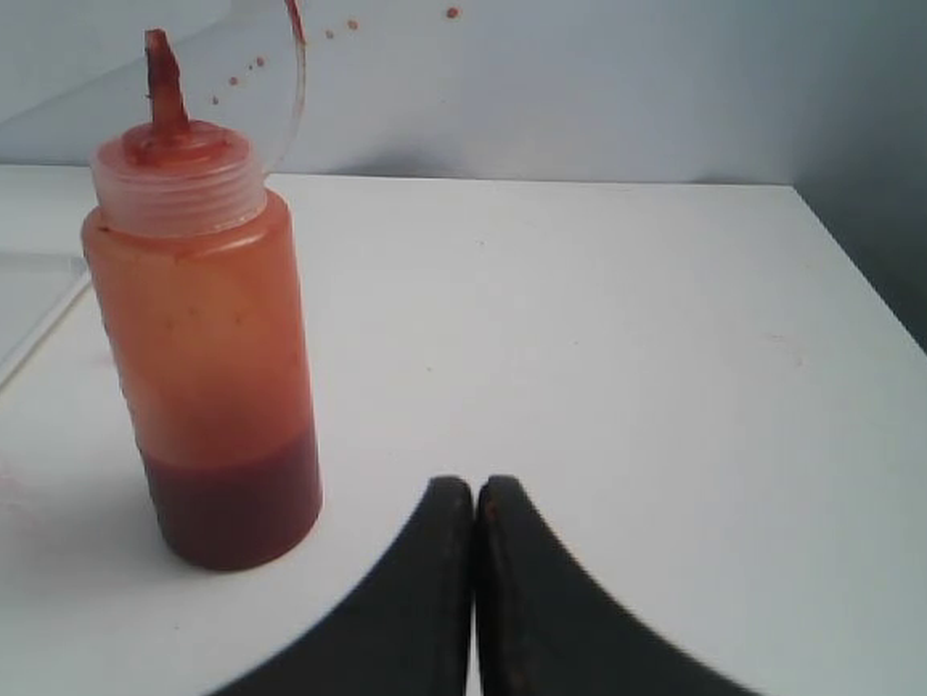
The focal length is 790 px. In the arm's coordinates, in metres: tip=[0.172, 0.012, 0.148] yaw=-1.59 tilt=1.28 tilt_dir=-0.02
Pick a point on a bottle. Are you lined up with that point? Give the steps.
Bottle: at (209, 338)
Where the gripper would land if it went straight down: below the image
Offset right in the image ≈ -0.086 m
Offset up in the image ≈ 0.144 m
Image right, in the arm's axes = (cos(yaw), sin(yaw)) = (cos(-1.59), sin(-1.59)) = (-0.019, -1.000)
Image up, in the arm's axes = (-sin(yaw), cos(yaw)) = (1.000, -0.019)
Move = offset right × image right + offset up × image up = -0.086 × (-0.019, -1.000) + 0.144 × (1.000, -0.019) = (0.146, 0.083) m
New position = tip + move = (0.172, 0.012) + (0.146, 0.083) = (0.318, 0.095) m
Distance to move = √(0.146² + 0.083²) = 0.168 m
Lined up (within 0.02 m)? 0.168 ≥ 0.02, so no
